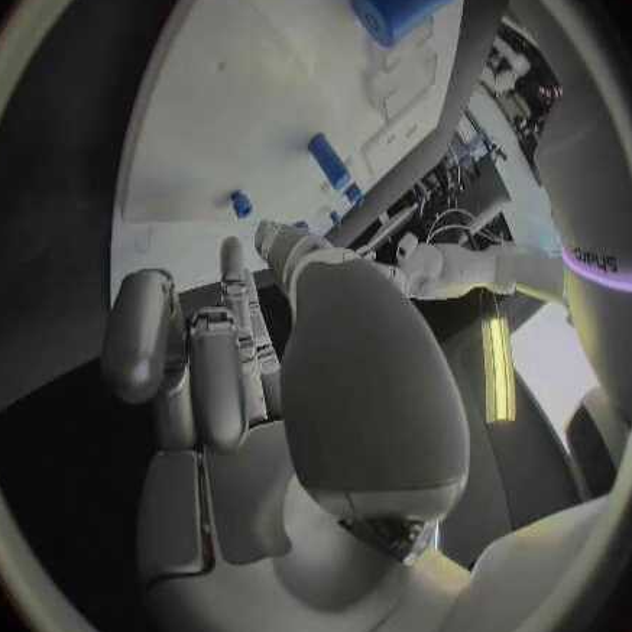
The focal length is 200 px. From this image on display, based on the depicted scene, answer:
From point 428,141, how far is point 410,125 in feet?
0.621

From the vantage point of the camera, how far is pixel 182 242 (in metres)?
0.139

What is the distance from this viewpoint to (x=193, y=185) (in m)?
0.100

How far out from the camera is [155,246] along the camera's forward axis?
117 mm

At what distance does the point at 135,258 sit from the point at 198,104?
0.343 feet

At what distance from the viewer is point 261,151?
4.60 inches

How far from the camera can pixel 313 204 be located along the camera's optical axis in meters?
0.250

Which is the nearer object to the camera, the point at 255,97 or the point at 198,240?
the point at 255,97

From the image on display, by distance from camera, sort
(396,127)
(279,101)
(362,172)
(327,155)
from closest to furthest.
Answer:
(279,101)
(327,155)
(396,127)
(362,172)

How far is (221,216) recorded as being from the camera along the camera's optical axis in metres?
0.145

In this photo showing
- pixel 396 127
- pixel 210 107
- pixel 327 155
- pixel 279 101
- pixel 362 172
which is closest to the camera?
pixel 210 107

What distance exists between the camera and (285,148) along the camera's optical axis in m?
0.130

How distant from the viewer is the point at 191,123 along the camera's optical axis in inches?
2.66

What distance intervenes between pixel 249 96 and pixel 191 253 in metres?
0.130

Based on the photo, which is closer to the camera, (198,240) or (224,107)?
(224,107)

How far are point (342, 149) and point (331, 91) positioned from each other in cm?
7.8

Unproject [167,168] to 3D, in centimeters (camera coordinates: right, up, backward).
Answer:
(-8.3, 6.6, -7.7)

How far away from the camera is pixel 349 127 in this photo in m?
0.155

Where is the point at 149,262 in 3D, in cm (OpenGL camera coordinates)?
(-14.0, 3.5, -12.4)

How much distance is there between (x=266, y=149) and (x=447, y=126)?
1.505 feet

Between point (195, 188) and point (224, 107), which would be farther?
point (195, 188)

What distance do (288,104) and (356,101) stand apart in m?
0.073

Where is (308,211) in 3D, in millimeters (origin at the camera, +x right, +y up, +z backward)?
(-9, 118, -260)
